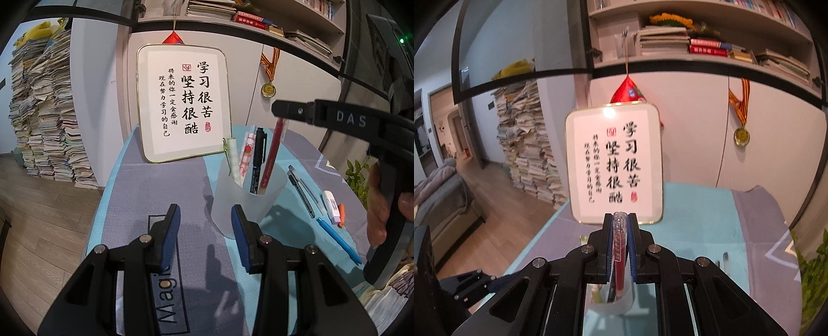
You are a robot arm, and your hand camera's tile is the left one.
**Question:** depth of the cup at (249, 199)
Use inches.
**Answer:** approx. 6 in

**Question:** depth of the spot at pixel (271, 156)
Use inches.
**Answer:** approx. 6 in

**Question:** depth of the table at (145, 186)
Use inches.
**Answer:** approx. 10 in

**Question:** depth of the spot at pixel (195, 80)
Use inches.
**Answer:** approx. 11 in

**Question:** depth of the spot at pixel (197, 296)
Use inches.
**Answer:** approx. 5 in

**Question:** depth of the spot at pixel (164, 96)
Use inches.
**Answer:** approx. 11 in

